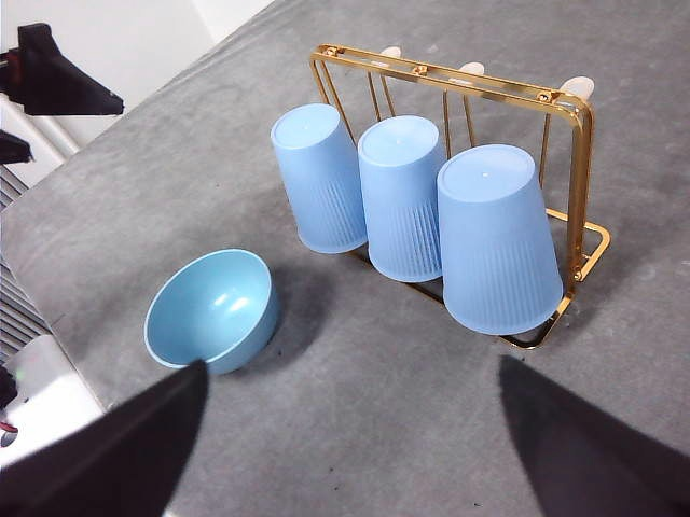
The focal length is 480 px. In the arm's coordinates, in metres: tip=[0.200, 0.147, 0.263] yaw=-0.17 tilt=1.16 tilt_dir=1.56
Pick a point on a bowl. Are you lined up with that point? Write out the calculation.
Bowl: pixel (214, 312)
Spot straight below the gripper: below the picture
Offset right in the picture ≈ -0.217 m
Offset up in the picture ≈ 0.223 m
Picture right, in the arm's axes = (cos(yaw), sin(yaw)) = (cos(-0.17), sin(-0.17)) = (0.986, -0.169)
Picture up, in the arm's axes = (-sin(yaw), cos(yaw)) = (0.169, 0.986)
Move = offset right × picture right + offset up × picture up = -0.217 × (0.986, -0.169) + 0.223 × (0.169, 0.986) = (-0.176, 0.257) m
Target = tip + move = (0.200, 0.147) + (-0.176, 0.257) = (0.024, 0.404) m
Distance to move = √((-0.176)² + 0.257²) = 0.311 m
Lined up (within 0.02 m)? 0.311 ≥ 0.02, so no
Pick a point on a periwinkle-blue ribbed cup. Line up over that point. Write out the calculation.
Periwinkle-blue ribbed cup: pixel (501, 279)
Spot straight below the gripper: below the picture
Offset right in the picture ≈ 0.047 m
Offset up in the picture ≈ 0.133 m
Picture right, in the arm's axes = (cos(yaw), sin(yaw)) = (cos(-0.17), sin(-0.17)) = (0.986, -0.169)
Picture up, in the arm's axes = (-sin(yaw), cos(yaw)) = (0.169, 0.986)
Move = offset right × picture right + offset up × picture up = 0.047 × (0.986, -0.169) + 0.133 × (0.169, 0.986) = (0.069, 0.123) m
Target = tip + move = (0.200, 0.147) + (0.069, 0.123) = (0.269, 0.270) m
Distance to move = √(0.069² + 0.123²) = 0.141 m
Lined up already (within 0.02 m)? 0.141 ≥ 0.02, so no
